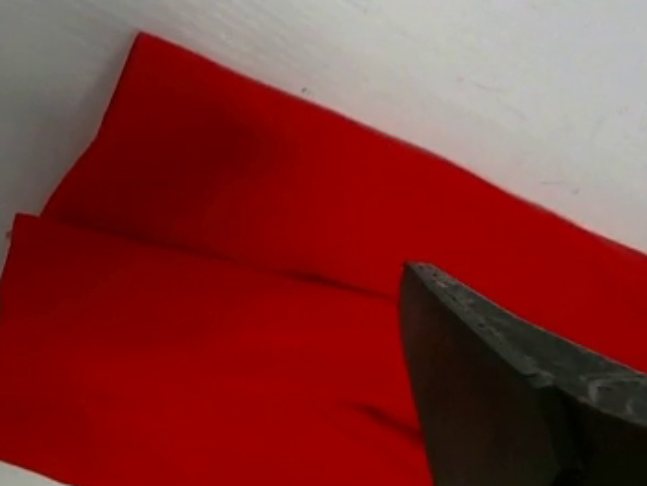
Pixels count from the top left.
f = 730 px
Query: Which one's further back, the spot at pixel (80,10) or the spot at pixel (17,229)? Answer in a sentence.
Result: I'd go with the spot at pixel (17,229).
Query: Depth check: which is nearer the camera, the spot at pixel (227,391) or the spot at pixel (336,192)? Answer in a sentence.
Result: I'd say the spot at pixel (336,192).
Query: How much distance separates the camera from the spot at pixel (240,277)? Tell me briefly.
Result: Somewhere near 9.6 in.
